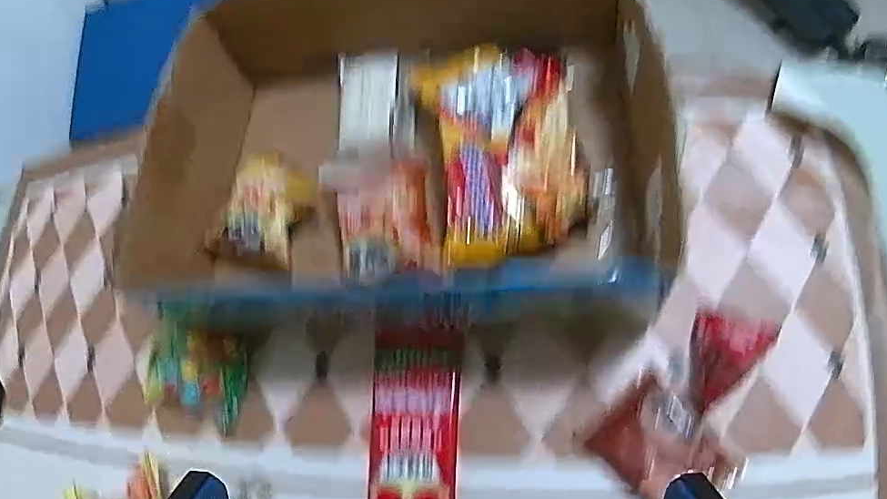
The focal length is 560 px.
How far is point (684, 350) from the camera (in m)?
0.379
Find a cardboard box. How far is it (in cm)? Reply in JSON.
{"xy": [247, 82], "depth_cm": 49.8}
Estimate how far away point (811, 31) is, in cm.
123.3
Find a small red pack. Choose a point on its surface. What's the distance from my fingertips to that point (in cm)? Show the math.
Where the fingertips would meet: pixel (448, 472), depth ≈ 12.9 cm
Small red pack: pixel (419, 361), depth ≈ 41.5 cm
Ahead = object depth − fingertip depth = 41.5 − 12.9 = 28.6 cm
Right of the fingertips ≈ -1.9 cm
Down from the fingertips ≈ -0.4 cm
Straight-line distance = √(ahead² + right² + down²) = √(28.6² + (-1.9)² + (-0.4)²) = 28.7 cm
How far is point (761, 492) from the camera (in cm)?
33.7
